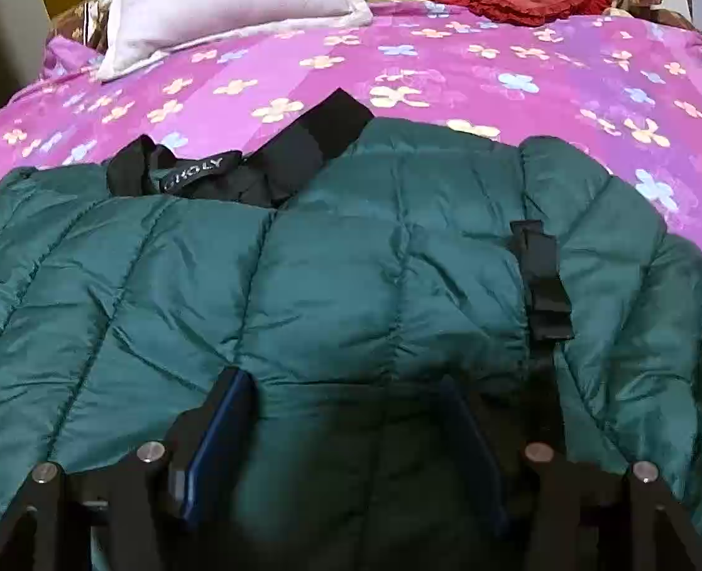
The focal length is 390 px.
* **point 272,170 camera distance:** 0.17 m
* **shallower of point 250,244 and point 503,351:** point 503,351
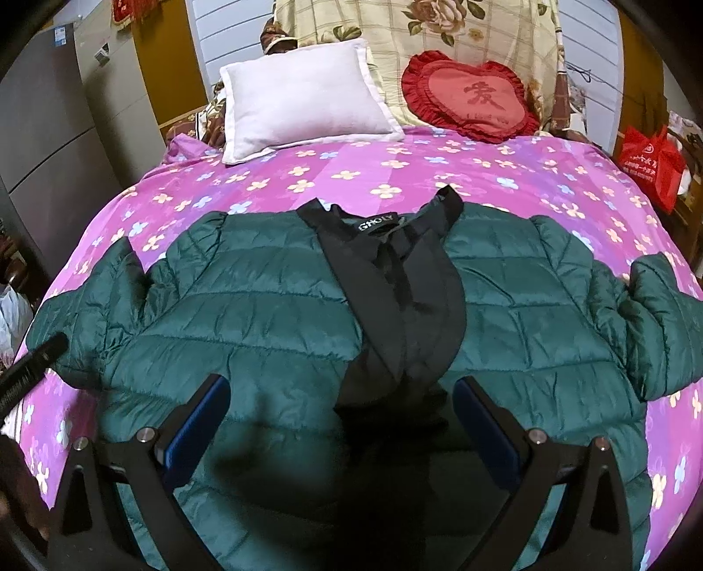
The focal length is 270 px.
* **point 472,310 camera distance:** 0.17 m
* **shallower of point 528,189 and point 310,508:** point 310,508
